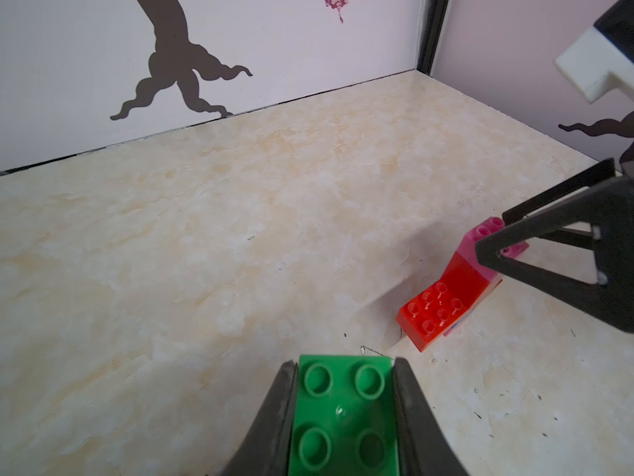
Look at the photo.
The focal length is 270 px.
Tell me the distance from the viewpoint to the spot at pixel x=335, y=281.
I'd say 11.6 inches.
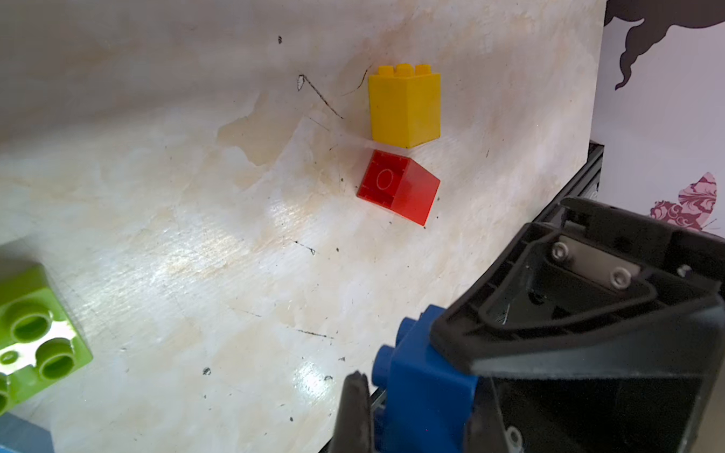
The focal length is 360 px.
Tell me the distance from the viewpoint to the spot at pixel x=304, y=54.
I'd say 7.2 inches.
